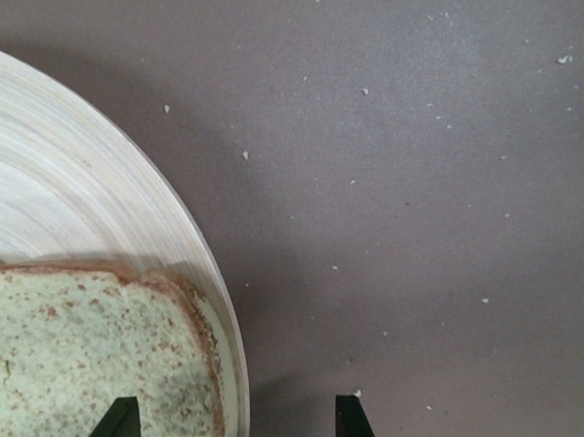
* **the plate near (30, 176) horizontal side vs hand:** left
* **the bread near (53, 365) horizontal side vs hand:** left
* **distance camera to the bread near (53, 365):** 17.6 cm
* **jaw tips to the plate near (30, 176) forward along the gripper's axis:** 2.5 cm
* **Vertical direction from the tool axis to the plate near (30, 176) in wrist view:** up
